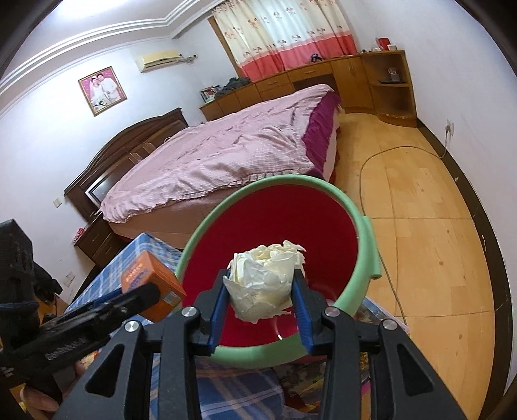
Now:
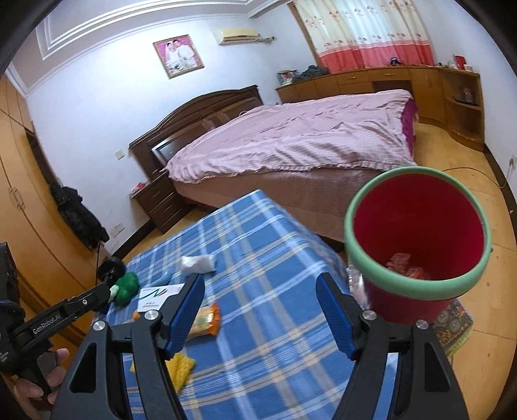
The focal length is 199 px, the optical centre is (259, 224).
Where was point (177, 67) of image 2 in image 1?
[101, 102]
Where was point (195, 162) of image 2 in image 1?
[121, 201]
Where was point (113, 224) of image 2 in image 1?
[64, 273]
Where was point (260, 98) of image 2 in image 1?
[184, 120]
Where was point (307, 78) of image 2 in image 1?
[228, 91]
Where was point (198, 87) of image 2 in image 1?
[122, 120]
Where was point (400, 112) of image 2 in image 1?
[311, 108]
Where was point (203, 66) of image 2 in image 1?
[126, 98]
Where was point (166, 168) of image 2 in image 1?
[100, 210]
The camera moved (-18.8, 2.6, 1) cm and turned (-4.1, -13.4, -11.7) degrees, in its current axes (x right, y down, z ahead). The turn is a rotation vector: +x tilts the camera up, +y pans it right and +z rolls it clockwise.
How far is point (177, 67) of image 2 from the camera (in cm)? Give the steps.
Same point in image 1: (101, 102)
Lens distortion: too large to triangulate
Estimated depth ≈ 177.8 cm
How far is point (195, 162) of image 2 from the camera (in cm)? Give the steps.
Same point in image 1: (121, 201)
Lens distortion: too large to triangulate
Estimated depth ≈ 151.6 cm
